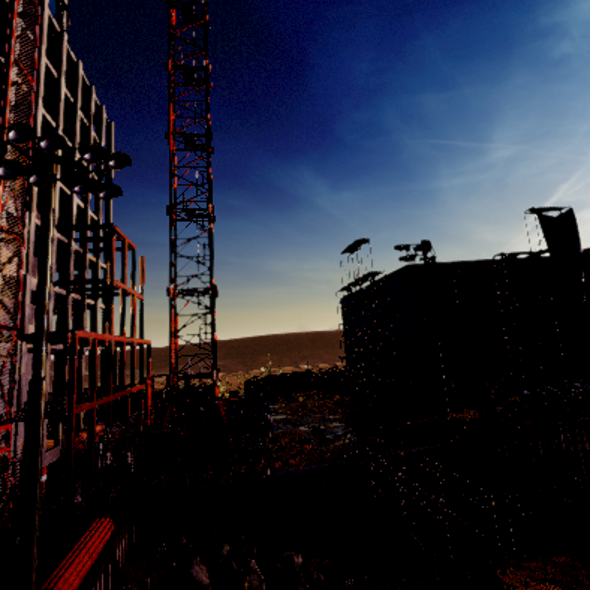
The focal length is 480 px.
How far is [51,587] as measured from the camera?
46.7ft

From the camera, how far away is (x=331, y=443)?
3065 centimetres

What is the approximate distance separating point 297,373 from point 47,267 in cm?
5514

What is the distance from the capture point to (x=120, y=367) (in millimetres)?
40072

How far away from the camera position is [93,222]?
48.5 metres

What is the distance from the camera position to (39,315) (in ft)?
39.9

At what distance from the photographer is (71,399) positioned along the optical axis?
28.1 m

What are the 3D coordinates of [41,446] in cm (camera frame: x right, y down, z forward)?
(-539, 314, 1198)

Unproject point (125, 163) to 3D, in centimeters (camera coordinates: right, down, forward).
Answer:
(-444, -359, 1313)

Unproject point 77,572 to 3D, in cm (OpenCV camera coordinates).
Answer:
(-580, 743, 1557)

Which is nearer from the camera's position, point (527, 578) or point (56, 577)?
point (527, 578)

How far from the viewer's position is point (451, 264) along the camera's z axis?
40.6 meters

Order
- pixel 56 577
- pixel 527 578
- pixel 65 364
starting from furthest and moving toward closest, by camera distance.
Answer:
pixel 65 364
pixel 56 577
pixel 527 578

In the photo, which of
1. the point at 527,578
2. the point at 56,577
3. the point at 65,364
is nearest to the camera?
the point at 527,578

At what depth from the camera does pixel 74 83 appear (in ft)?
136

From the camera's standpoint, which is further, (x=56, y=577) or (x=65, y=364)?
(x=65, y=364)

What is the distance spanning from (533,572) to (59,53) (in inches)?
1711

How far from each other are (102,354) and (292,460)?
101 ft

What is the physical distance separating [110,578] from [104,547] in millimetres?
1001

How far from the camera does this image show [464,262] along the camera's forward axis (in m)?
40.7

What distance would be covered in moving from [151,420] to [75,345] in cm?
817

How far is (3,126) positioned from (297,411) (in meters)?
33.1
